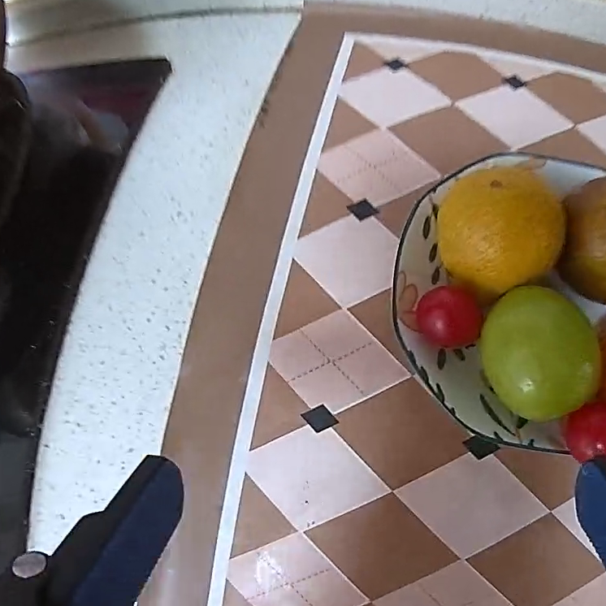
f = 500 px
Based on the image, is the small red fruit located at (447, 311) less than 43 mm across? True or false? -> true
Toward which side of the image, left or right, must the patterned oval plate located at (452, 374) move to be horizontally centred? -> left
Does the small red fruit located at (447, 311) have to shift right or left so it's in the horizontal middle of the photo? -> left
